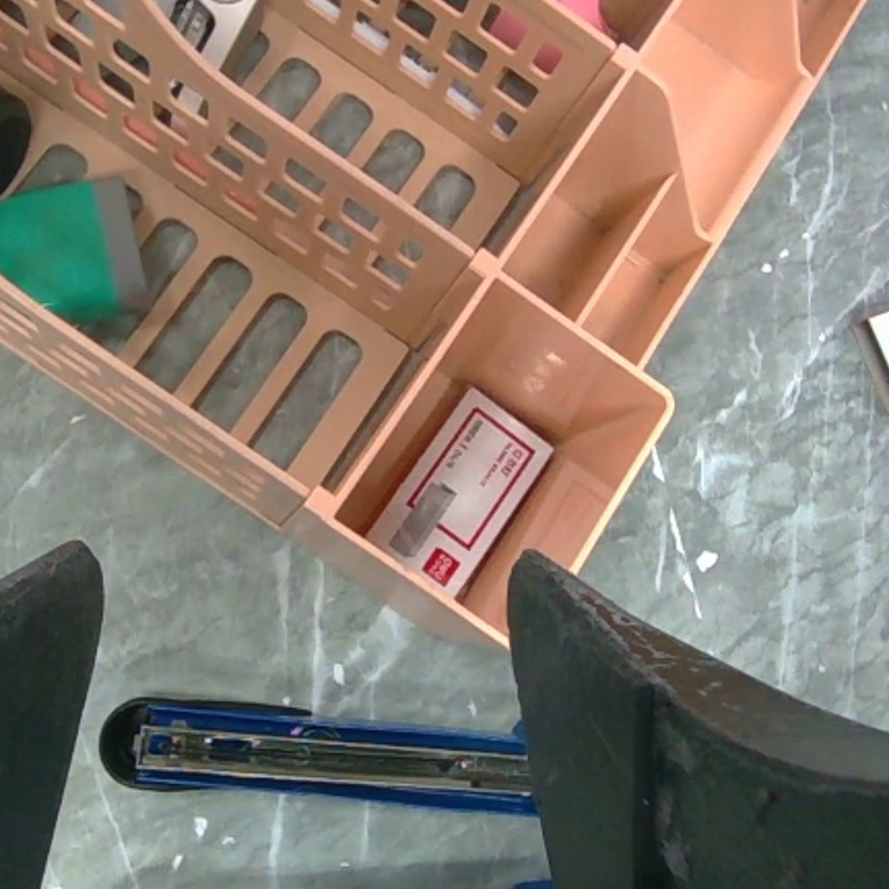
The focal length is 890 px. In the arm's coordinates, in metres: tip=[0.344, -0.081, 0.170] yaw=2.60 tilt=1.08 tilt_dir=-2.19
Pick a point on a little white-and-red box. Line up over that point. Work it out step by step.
Little white-and-red box: pixel (477, 471)
Spot straight below the gripper: (250, 594)
Offset right in the picture ≈ 0.076 m
Offset up in the picture ≈ 0.043 m
Picture right, in the arm's axes = (cos(yaw), sin(yaw)) = (cos(2.60), sin(2.60)) = (-0.857, 0.516)
Picture up, in the arm's axes = (-sin(yaw), cos(yaw)) = (-0.516, -0.857)
Move = offset right * picture right + offset up * picture up = 0.076 * (-0.857, 0.516) + 0.043 * (-0.516, -0.857) = (-0.087, 0.002) m
New position = tip + move = (0.344, -0.081) + (-0.087, 0.002) = (0.257, -0.079) m
Length of the move = sqrt((-0.087)^2 + 0.002^2) = 0.087 m
Lined up to begin with (within 0.02 m)? 0.087 >= 0.02, so no
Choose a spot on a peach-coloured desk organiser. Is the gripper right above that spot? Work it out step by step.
Peach-coloured desk organiser: pixel (506, 312)
Spot straight below the gripper: (250, 594)
Offset right in the picture ≈ 0.067 m
Offset up in the picture ≈ 0.079 m
Picture right, in the arm's axes = (cos(yaw), sin(yaw)) = (cos(2.60), sin(2.60)) = (-0.857, 0.516)
Picture up, in the arm's axes = (-sin(yaw), cos(yaw)) = (-0.516, -0.857)
Move = offset right * picture right + offset up * picture up = 0.067 * (-0.857, 0.516) + 0.079 * (-0.516, -0.857) = (-0.098, -0.033) m
New position = tip + move = (0.344, -0.081) + (-0.098, -0.033) = (0.246, -0.114) m
Length of the move = sqrt((-0.098)^2 + (-0.033)^2) = 0.103 m
Lined up (within 0.02 m)? 0.103 >= 0.02, so no
